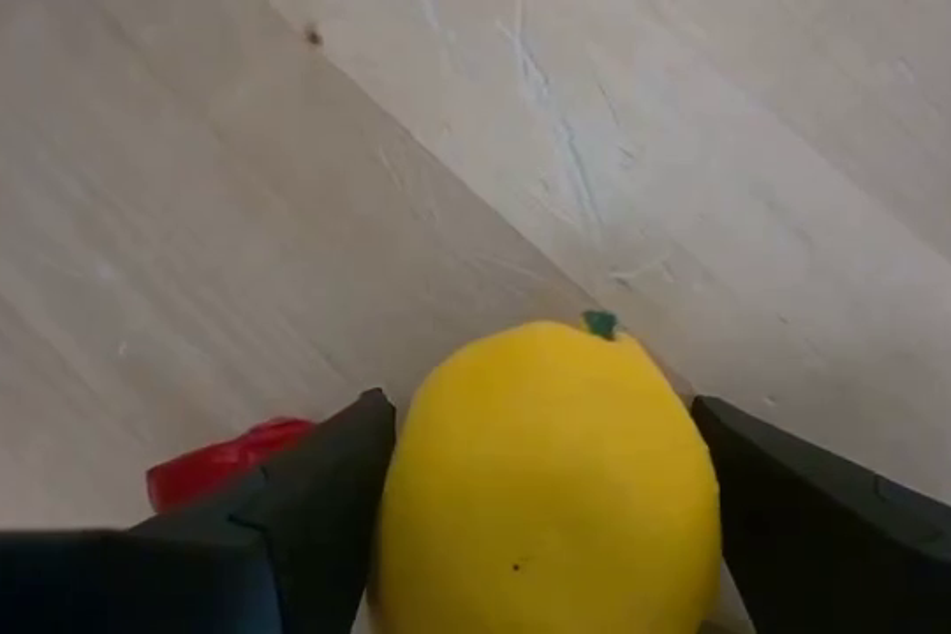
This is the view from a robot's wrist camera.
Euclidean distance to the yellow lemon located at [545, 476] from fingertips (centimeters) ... 3
